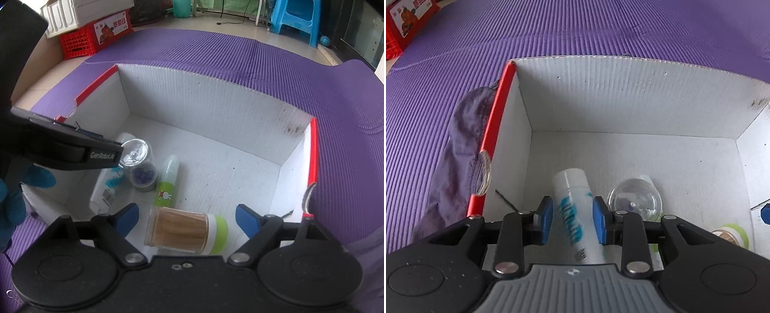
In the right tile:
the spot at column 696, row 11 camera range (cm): 50
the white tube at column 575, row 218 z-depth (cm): 18
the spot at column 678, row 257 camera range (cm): 6
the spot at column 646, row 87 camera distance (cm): 19
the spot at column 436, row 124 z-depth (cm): 29
